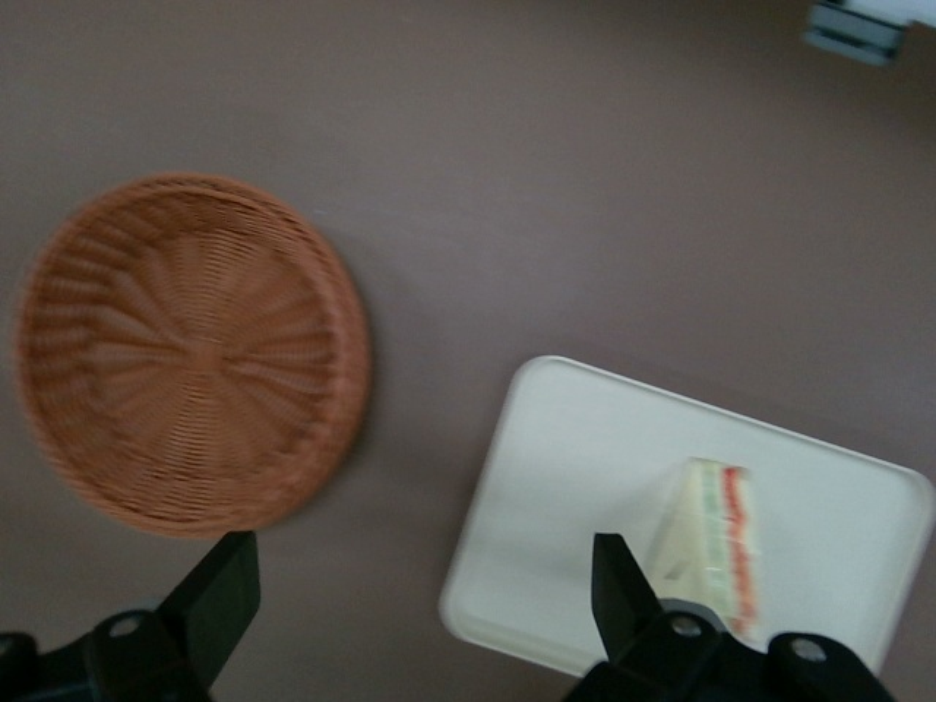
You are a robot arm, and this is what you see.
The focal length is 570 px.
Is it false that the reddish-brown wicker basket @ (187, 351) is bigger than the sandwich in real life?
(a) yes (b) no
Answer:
(b) no
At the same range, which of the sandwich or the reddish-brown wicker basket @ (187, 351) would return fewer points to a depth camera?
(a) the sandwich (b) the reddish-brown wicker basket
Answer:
(a) the sandwich
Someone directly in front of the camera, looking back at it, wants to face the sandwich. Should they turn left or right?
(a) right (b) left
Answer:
(b) left
